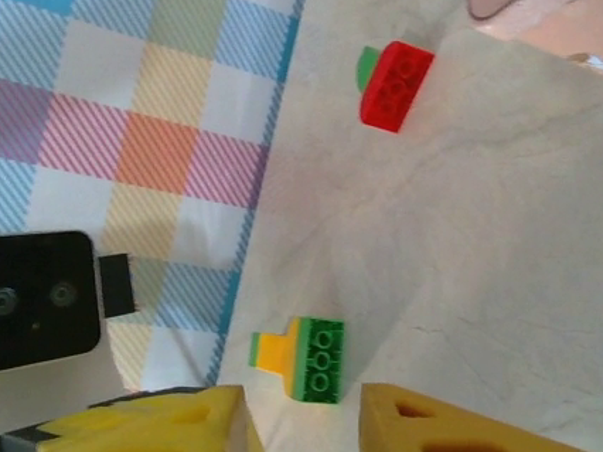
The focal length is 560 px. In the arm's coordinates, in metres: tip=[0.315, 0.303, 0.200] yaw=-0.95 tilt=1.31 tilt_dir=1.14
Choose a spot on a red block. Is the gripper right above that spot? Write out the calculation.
Red block: at (404, 64)
Spot straight below the gripper: right of the picture
Offset right in the picture ≈ -0.137 m
Offset up in the picture ≈ 0.273 m
Picture right, in the arm's axes = (cos(yaw), sin(yaw)) = (cos(-0.95), sin(-0.95)) = (0.582, -0.813)
Picture up, in the arm's axes = (-sin(yaw), cos(yaw)) = (0.813, 0.582)
Move = offset right × picture right + offset up × picture up = -0.137 × (0.582, -0.813) + 0.273 × (0.813, 0.582) = (0.142, 0.270) m
Goal = tip + move = (0.315, 0.303) + (0.142, 0.270) = (0.457, 0.573) m
Length of the move = √(0.142² + 0.270²) = 0.305 m
Lined up (within 0.02 m)? 0.305 ≥ 0.02, so no
